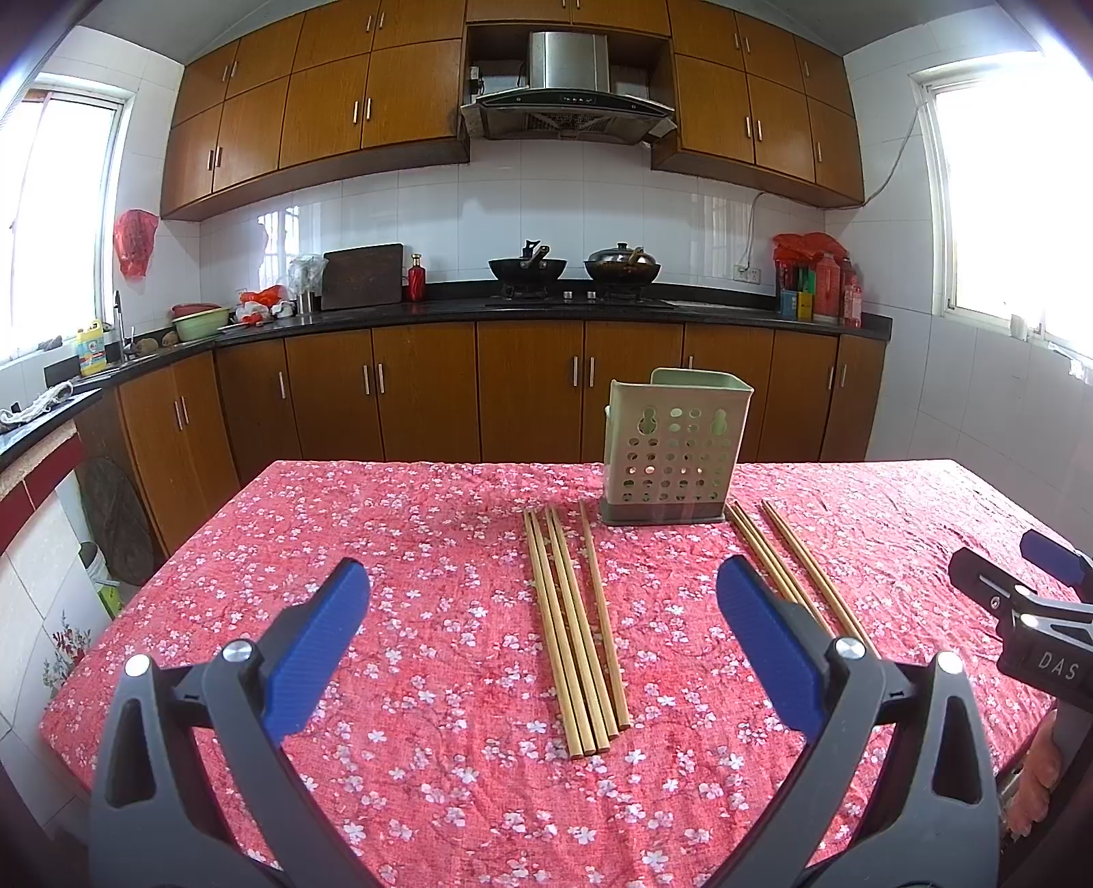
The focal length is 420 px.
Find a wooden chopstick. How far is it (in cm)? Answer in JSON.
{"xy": [589, 544], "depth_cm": 37.5}
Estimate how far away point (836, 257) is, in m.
1.64
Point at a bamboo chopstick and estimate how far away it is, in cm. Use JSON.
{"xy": [574, 747], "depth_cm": 18.6}
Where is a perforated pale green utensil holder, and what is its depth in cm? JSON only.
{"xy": [673, 429], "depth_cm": 37.1}
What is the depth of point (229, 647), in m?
0.06
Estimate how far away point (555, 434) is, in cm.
160.0
